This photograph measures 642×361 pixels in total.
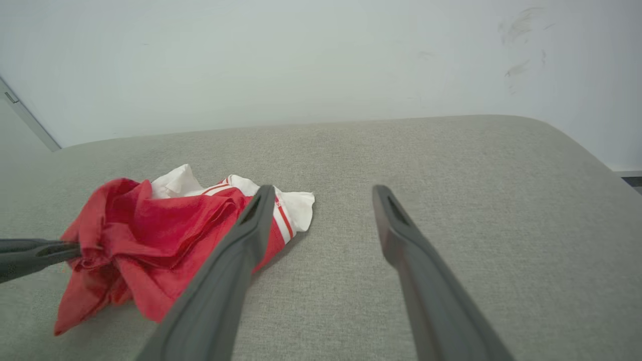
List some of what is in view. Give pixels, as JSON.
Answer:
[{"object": "slanted grey strip", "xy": [27, 120]}]

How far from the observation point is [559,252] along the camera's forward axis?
8.27 inches

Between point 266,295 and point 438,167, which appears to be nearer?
point 266,295

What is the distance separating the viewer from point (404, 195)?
27.8 cm

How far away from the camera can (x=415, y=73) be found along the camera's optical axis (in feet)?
1.829

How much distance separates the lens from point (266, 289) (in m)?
0.215

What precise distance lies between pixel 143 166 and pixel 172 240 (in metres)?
0.254

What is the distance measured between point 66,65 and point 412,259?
965 mm

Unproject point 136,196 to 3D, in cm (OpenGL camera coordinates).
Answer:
(-17.1, -1.9, -22.3)

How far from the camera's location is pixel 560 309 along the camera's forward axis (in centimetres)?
17.6

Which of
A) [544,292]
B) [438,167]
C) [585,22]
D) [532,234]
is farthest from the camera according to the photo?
[585,22]

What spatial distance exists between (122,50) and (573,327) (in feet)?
2.980

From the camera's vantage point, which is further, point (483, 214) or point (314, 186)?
point (314, 186)

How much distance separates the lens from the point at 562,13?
1.485ft

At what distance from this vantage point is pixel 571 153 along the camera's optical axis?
1.061 ft

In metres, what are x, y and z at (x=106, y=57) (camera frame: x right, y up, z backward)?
(-0.551, 0.306, -0.603)

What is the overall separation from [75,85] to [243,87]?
1.668ft

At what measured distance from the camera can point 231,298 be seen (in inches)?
2.53
